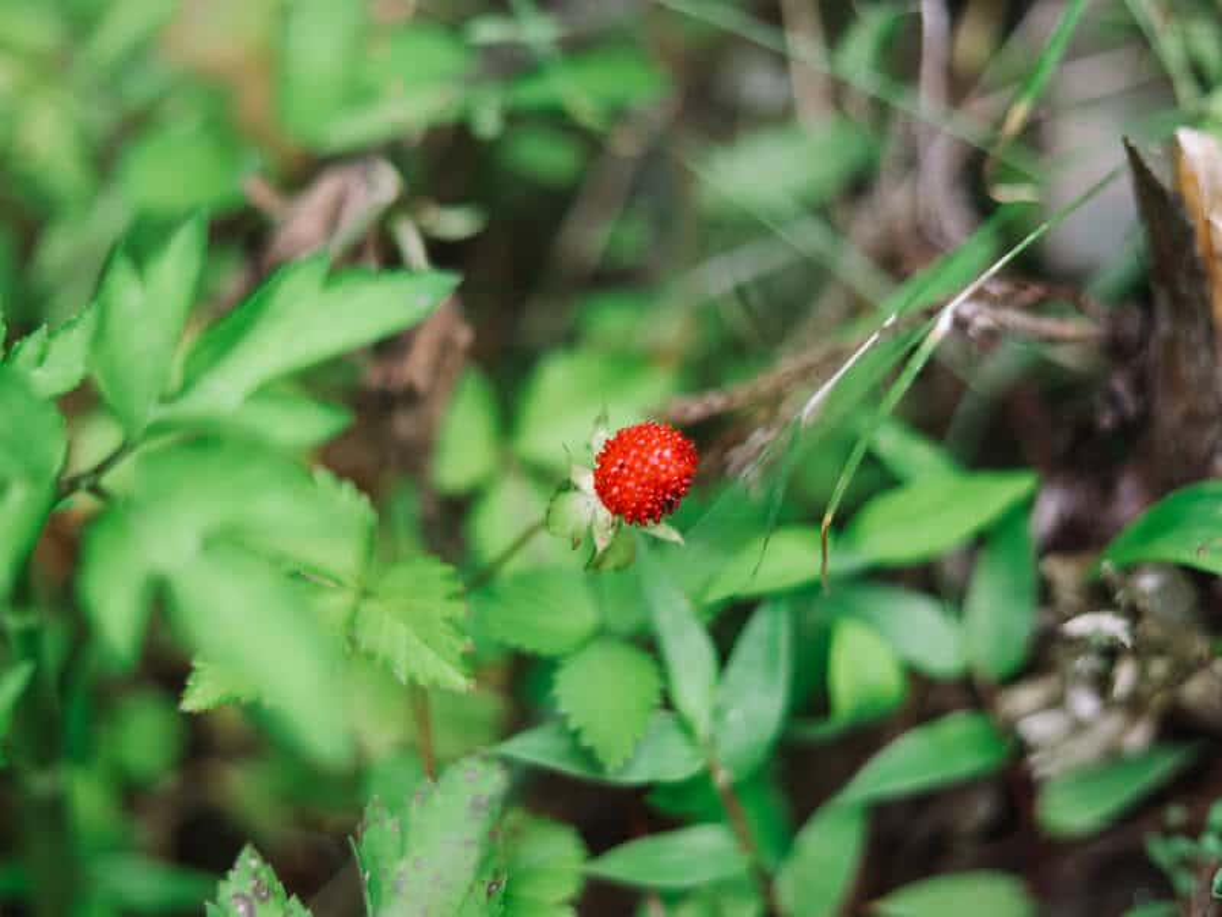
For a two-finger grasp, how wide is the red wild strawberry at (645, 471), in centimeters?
1.1
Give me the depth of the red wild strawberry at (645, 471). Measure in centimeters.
18.2
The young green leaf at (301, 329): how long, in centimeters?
3.4
